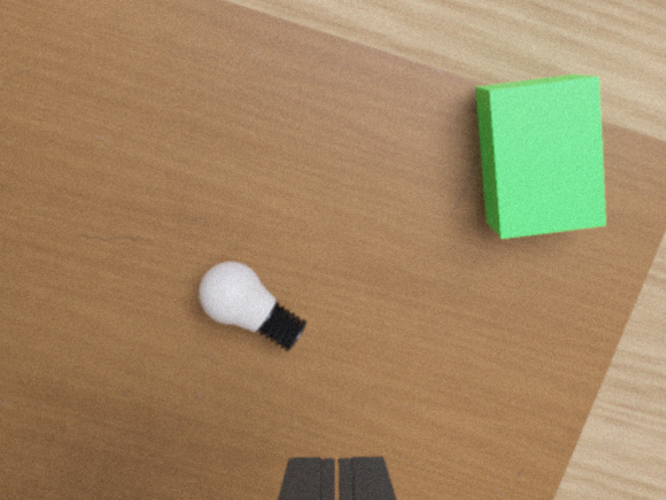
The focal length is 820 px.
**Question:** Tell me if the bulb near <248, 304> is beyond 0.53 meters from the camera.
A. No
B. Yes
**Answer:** A

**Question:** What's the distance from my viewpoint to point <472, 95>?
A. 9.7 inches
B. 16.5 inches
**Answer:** A

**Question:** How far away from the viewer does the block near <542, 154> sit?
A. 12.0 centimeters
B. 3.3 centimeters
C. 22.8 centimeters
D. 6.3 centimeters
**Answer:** C

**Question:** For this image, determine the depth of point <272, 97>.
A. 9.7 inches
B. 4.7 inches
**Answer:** A

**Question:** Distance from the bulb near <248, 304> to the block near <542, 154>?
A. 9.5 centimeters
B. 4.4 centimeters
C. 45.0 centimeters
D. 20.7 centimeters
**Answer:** A

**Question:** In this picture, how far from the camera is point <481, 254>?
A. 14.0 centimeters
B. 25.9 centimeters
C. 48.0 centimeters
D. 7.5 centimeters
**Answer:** B

